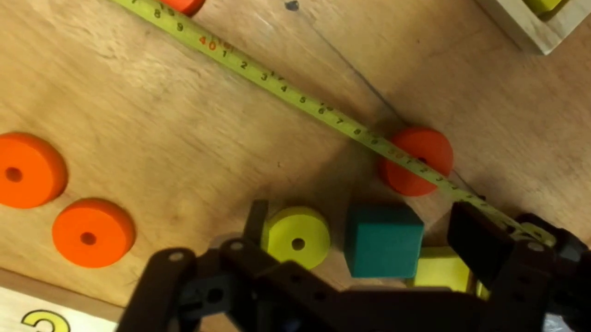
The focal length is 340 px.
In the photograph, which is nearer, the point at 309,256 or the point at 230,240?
the point at 230,240

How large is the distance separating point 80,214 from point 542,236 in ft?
0.772

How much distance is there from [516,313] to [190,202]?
0.147 m

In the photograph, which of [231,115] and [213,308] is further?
[231,115]

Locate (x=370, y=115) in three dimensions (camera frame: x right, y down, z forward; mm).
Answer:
(37, -26, 170)

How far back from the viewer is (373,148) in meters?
0.163

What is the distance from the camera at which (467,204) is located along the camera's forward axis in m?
0.150

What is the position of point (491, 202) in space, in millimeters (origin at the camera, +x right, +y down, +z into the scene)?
(110, 19, 192)

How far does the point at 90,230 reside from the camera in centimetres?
17.0

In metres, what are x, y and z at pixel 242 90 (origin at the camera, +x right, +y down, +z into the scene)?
(-0.026, -0.037, 0.161)

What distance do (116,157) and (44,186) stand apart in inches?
1.35

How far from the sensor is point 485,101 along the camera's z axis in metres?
0.172

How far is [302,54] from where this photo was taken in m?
0.158

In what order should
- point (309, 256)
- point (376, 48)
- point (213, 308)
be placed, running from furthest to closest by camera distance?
point (309, 256) → point (376, 48) → point (213, 308)

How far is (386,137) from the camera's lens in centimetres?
17.5

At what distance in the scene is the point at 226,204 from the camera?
0.180 m

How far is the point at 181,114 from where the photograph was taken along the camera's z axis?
16.3 cm

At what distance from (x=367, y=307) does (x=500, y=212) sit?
13.6cm

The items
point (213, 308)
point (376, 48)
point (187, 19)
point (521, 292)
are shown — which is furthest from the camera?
point (376, 48)

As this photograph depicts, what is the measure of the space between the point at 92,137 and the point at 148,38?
56 millimetres

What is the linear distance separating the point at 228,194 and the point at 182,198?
2.4 cm

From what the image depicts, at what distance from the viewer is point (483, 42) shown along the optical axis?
16.2 centimetres

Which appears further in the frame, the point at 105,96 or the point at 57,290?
the point at 57,290
